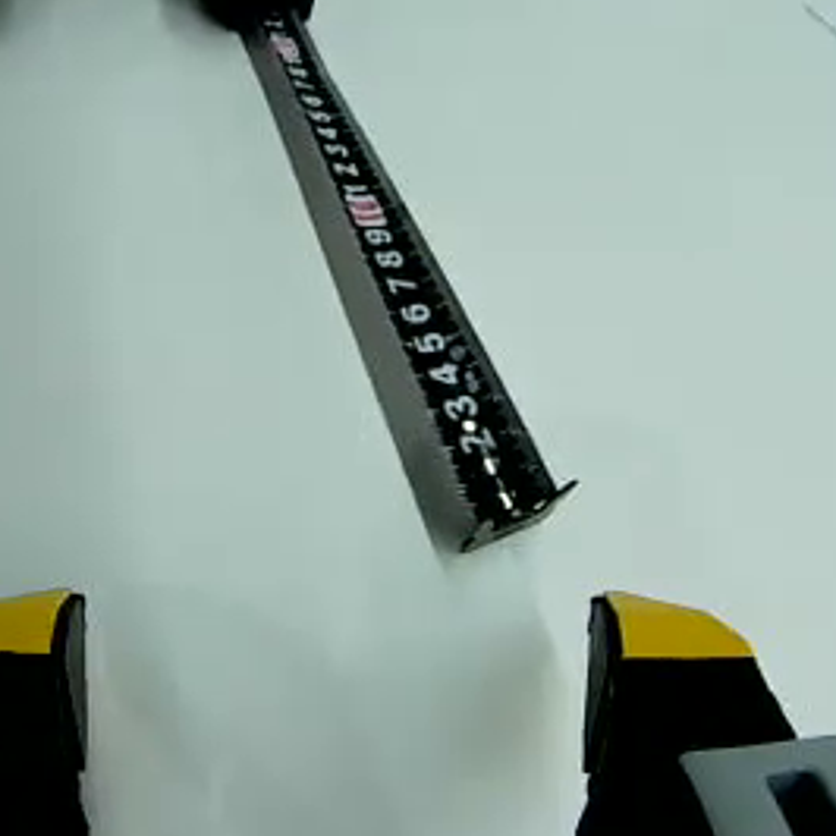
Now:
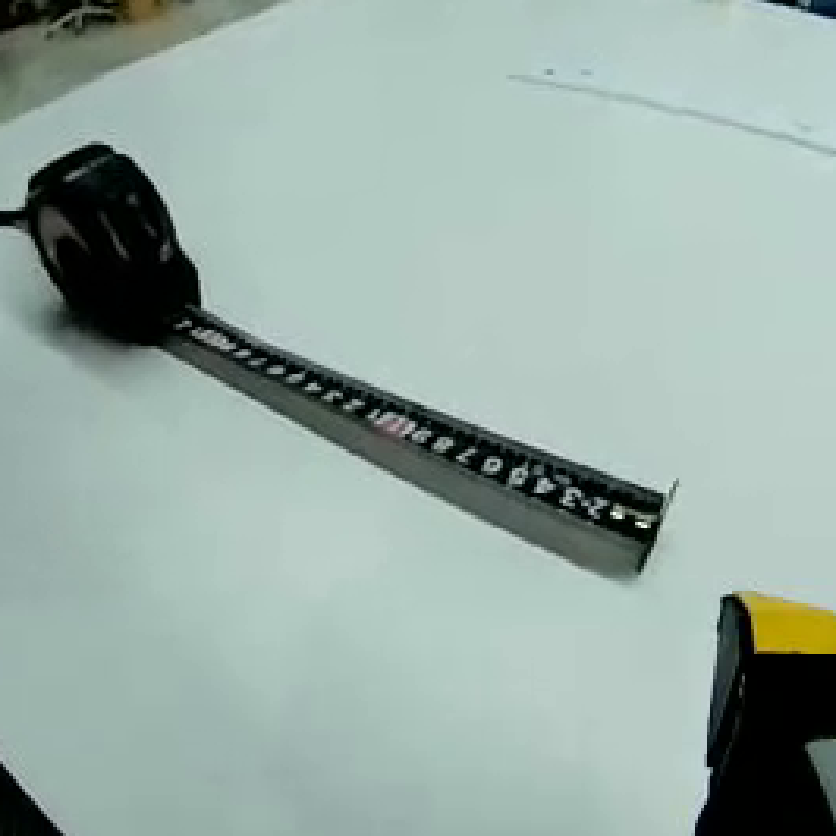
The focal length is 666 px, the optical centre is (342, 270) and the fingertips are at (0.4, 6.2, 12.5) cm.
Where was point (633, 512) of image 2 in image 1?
[506, 482]
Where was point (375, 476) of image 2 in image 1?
[314, 254]
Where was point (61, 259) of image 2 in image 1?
out of view
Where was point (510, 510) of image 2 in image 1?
[398, 378]
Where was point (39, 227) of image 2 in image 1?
out of view
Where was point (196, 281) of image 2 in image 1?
out of view
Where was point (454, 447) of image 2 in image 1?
[396, 269]
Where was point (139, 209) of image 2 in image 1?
out of view
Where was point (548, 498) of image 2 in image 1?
[437, 389]
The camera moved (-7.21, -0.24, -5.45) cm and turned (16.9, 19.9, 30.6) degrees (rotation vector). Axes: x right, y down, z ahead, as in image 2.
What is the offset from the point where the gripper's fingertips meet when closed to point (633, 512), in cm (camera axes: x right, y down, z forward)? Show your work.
Match in image 1: (506, 482)
Lens distortion: too large to triangulate
Estimated depth ≈ 18.9 cm
Right of the camera ≈ 9.4 cm
Down from the camera ≈ 7.8 cm
Offset = (right, down, depth) - fingertips = (9.4, 7.8, 18.9) - (0.4, 6.2, 12.5) = (9.0, 1.6, 6.4) cm
Between the fingers? no
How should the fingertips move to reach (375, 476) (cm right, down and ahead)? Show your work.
Match in image 1: (314, 254)
Lens distortion: small
Corrected for the turn = (314, 254) rotated by (-16.9, -19.9, -30.6) degrees = (124, 539)
Disparity in x = 124 - 375 = -251 px
Pixels from centre = 124 - 342 = -218 px
Depth = (focal length × move right - pixels from centre × move ahead) / disparity = (666 × (-7.21) - (-218) × (-5.45)) / (-251) = (-4801.86 - 1188.1) / (-251) = -5989.96 / (-251) = 23.9 cm
Right of the camera ≈ 1.2 cm
Down from the camera ≈ 7.6 cm
Offset = (right, down, depth) - fingertips = (1.2, 7.6, 23.9) - (0.4, 6.2, 12.5) = (0.8, 1.4, 11.4) cm
Between the fingers? no
